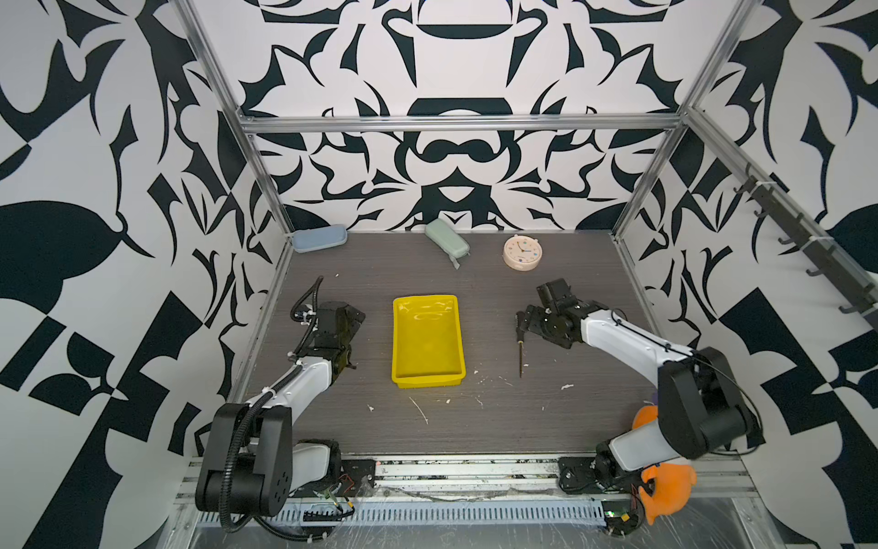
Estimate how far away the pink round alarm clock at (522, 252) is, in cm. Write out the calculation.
Endpoints: (501, 252), (543, 252)
True span ≈ 13.7 cm
Span in the image = 543 − 501 = 42 px
Focal length ≈ 350 px
Depth = focal length × true span / span in the image = 350 × 13.7 / 42 = 114.2 cm
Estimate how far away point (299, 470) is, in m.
0.549
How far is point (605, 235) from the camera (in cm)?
124.8
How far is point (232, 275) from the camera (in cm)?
95.6
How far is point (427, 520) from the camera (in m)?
0.709
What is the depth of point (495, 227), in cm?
127.3
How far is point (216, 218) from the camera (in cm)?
87.9
